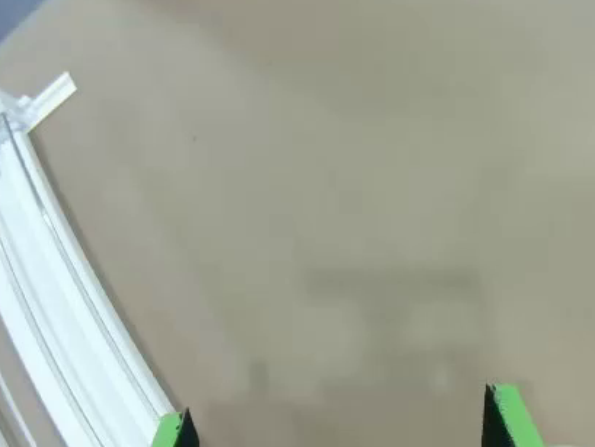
Input: Tell me if point (6, 369) is farther away than point (473, 436).
Output: Yes.
Input: Give me the depth of point (275, 143). [cm]
Output: 26.4
Input: Between point (16, 297) and point (578, 162), which is further from where the shot was taken?
Output: point (16, 297)
Input: Could you estimate how far point (188, 344) is from the camera in cm?
Output: 25.3
Input: How far into the scene is point (245, 389), counting from the camera in cm?
Output: 24.3
Input: Point (473, 436) from point (16, 297), distance in cm?
Output: 25.6
